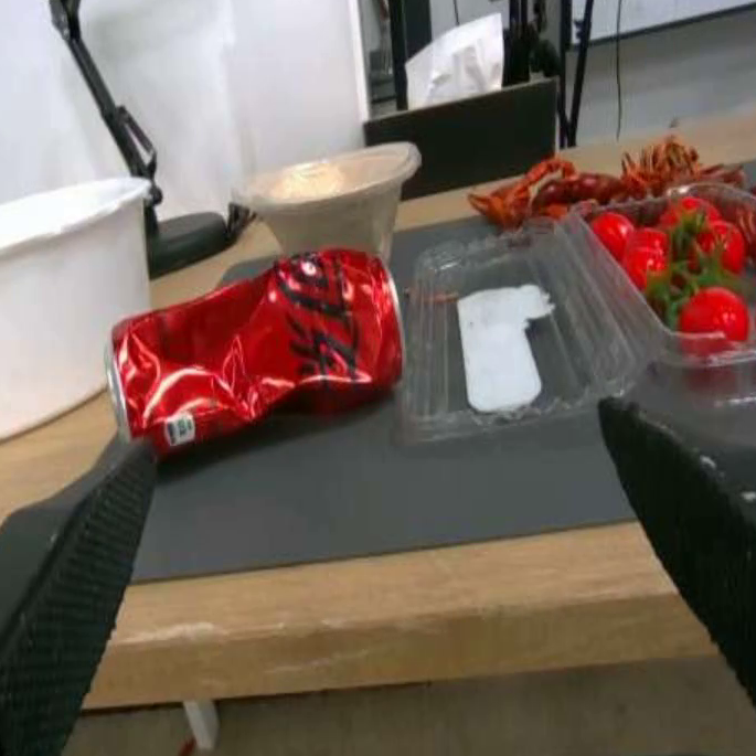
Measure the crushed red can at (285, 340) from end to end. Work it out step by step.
True size ≈ 13.6 cm
Opposite edges: (109, 386), (399, 312)
Size in pixels = √((399 − 109)² + (386 − 312)²) = 299 px
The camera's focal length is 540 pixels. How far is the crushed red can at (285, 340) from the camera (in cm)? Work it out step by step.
Distance = focal length × true size ÷ size in pixels = 540 × 13.6 ÷ 299 = 24.6 cm
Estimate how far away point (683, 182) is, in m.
0.38
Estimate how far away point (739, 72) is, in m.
2.45
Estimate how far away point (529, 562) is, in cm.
17.8
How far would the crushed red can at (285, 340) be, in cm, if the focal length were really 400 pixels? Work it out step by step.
Distance = focal length × true size ÷ size in pixels = 400 × 13.6 ÷ 299 = 18.2 cm
